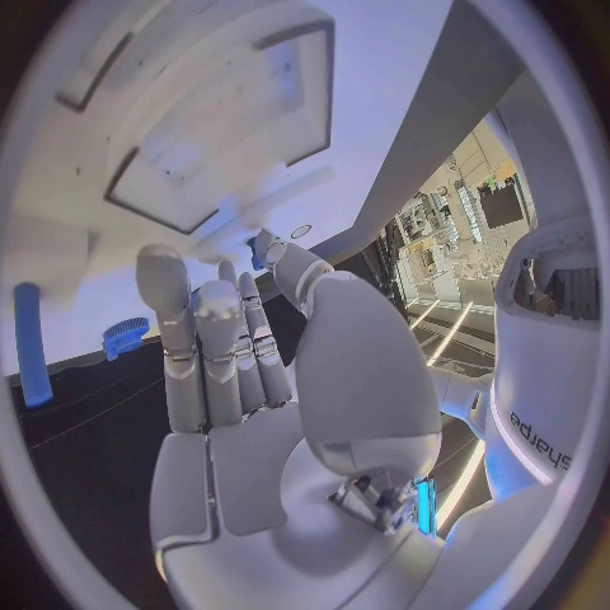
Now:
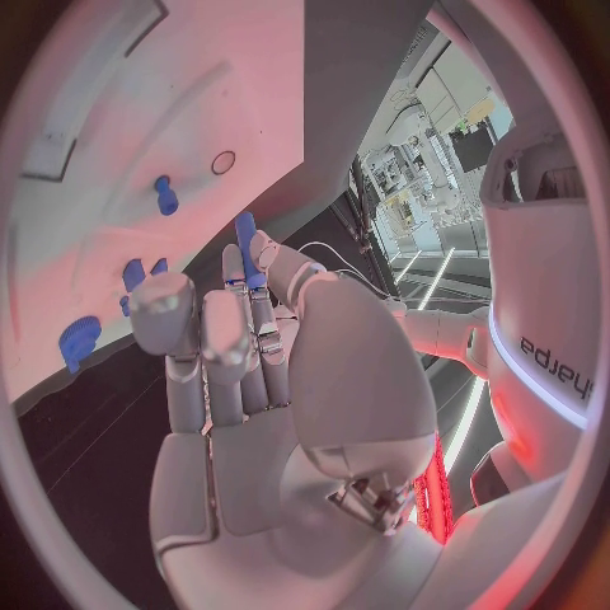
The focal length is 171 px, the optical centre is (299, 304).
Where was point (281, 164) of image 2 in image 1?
[336, 229]
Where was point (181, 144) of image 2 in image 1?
[279, 219]
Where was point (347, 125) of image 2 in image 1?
[394, 202]
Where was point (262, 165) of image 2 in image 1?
[323, 231]
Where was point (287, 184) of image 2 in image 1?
[335, 241]
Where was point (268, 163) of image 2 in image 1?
[328, 229]
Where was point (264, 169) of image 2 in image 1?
[324, 233]
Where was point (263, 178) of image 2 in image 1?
[320, 238]
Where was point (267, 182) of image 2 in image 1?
[321, 240]
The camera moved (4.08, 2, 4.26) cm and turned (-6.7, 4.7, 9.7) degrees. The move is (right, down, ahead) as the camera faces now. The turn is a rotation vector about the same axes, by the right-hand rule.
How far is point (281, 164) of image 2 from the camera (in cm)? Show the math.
Same point in image 1: (336, 229)
Lens distortion: too large to triangulate
Depth ≈ 18.9 cm
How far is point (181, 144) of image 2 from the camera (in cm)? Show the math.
Same point in image 1: (279, 219)
Lens distortion: too large to triangulate
Depth ≈ 7.6 cm
